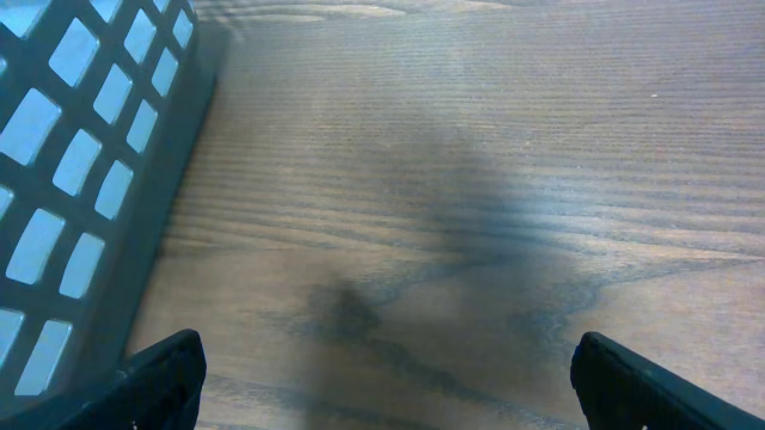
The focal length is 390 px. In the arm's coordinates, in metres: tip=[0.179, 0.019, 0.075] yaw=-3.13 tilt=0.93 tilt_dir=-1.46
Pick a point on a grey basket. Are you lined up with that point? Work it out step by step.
Grey basket: at (108, 79)
Spot straight below the gripper: (407, 377)
Gap right in the image: about -0.119 m
Gap up in the image: about 0.111 m
Image right, in the arm's axes = (cos(yaw), sin(yaw)) = (cos(-3.13), sin(-3.13)) = (-1.000, -0.012)
Image up, in the arm's axes = (-sin(yaw), cos(yaw)) = (0.012, -1.000)
Move = gap right * image right + gap up * image up = -0.119 * (-1.000, -0.012) + 0.111 * (0.012, -1.000) = (0.120, -0.110) m
Target = tip + move = (0.179, 0.019) + (0.120, -0.110) = (0.299, -0.091) m
Length of the move = sqrt(0.120^2 + (-0.110)^2) = 0.163 m
Lined up (within 0.02 m)? 0.163 >= 0.02, so no
